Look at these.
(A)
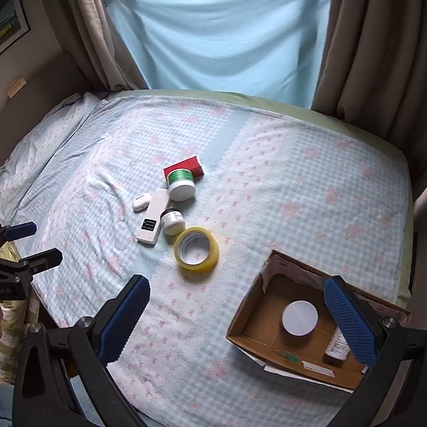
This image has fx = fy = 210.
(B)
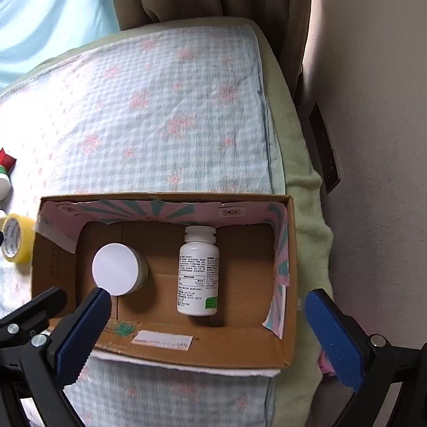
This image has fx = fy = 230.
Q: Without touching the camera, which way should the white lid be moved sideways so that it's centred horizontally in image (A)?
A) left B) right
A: A)
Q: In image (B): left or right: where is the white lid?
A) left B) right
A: A)
